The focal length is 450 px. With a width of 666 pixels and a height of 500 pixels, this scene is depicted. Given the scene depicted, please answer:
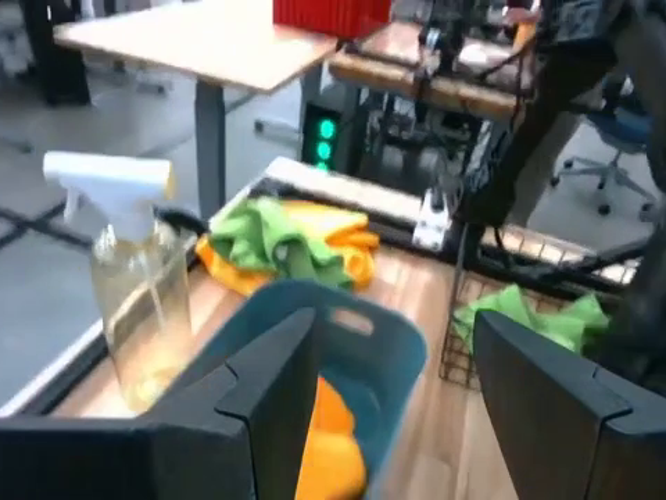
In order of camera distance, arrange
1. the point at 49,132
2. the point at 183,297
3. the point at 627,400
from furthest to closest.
the point at 49,132 → the point at 183,297 → the point at 627,400

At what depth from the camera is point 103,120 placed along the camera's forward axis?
3.041 m

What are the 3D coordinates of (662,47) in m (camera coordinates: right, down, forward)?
(0.237, -0.145, 0.306)

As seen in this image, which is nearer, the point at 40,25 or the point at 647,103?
the point at 647,103

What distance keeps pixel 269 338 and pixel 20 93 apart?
391.6 cm

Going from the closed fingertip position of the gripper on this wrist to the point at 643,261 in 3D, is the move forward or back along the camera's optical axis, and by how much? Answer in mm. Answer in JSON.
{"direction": "forward", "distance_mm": 182}

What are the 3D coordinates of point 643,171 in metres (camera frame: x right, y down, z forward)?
(2.371, -0.600, 3.270)

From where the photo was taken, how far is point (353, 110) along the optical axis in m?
2.231

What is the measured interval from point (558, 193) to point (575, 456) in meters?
3.256

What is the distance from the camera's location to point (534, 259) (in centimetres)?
75.1

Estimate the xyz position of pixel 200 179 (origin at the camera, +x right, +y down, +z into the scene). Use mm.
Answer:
(-574, -305, 2001)

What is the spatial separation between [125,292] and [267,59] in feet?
4.744

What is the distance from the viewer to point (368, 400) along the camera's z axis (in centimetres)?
50.9

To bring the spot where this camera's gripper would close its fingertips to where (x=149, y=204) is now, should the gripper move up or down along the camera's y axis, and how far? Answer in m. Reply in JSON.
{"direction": "up", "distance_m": 0.054}

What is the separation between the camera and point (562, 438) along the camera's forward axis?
0.067 meters

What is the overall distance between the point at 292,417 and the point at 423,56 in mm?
1909

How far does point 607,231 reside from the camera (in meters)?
2.630

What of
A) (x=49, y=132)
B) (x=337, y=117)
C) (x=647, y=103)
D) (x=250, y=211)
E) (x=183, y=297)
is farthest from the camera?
(x=49, y=132)

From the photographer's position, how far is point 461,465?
46.5cm

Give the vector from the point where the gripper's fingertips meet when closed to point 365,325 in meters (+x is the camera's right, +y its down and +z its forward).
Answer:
(0.020, 0.064, 0.391)

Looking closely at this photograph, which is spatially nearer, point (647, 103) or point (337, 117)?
point (647, 103)

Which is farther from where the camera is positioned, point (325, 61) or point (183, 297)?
point (325, 61)

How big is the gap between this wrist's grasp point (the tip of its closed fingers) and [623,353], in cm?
25.6

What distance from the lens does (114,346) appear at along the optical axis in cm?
41.0

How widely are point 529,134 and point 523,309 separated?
0.215 m

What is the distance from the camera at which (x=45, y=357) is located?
5.029 ft

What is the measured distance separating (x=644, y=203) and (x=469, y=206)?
3060 millimetres
